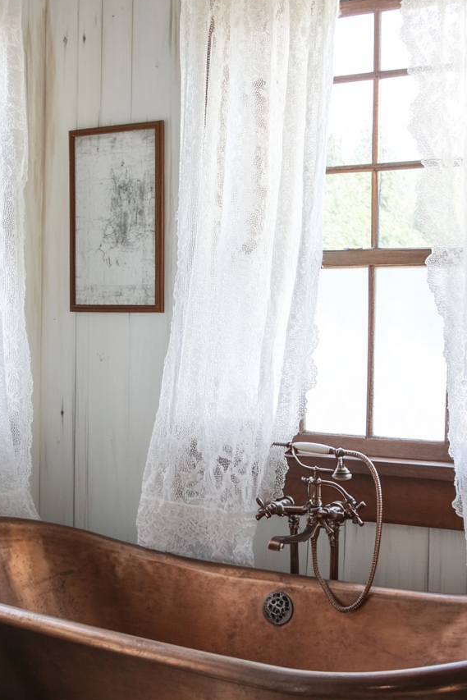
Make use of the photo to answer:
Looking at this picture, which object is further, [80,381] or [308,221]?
[80,381]

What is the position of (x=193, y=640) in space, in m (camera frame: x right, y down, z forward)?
(-0.11, 0.83, 2.80)

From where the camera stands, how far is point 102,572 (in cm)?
296

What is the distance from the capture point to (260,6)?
2.90 meters

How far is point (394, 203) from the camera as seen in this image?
2940 mm

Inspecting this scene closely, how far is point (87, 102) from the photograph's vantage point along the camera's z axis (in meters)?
3.45

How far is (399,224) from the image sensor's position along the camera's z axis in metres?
2.93

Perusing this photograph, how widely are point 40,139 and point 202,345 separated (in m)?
1.14

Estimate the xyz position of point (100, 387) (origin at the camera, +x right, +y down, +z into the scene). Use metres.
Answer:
(-0.46, 0.13, 3.43)

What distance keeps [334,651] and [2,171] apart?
179 cm

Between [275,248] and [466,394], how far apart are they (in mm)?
681

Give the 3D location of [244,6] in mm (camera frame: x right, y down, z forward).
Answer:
(31, -999, 2920)

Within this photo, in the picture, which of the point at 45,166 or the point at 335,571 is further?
the point at 45,166

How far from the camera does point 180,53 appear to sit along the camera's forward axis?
3076 mm

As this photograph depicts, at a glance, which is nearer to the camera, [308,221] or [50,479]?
[308,221]

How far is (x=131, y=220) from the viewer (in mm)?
3339

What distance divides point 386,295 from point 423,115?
1.91 ft

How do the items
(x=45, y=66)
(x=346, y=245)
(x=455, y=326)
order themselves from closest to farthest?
(x=455, y=326)
(x=346, y=245)
(x=45, y=66)

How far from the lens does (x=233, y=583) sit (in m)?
2.75

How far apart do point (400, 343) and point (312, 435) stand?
39 centimetres

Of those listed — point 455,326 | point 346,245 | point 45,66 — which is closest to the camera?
point 455,326

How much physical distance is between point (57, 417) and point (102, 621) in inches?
33.5

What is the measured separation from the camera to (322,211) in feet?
9.09
